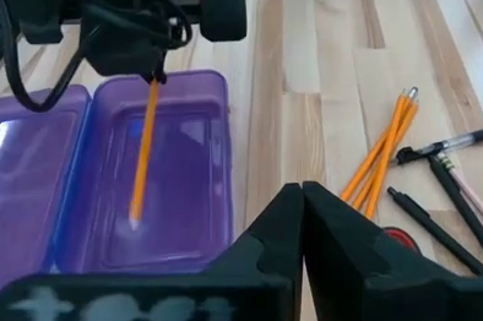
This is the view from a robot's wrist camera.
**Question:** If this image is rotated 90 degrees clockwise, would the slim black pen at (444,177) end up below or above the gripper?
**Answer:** Below.

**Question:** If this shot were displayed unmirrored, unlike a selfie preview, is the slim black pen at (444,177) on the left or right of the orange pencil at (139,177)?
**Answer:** Right.

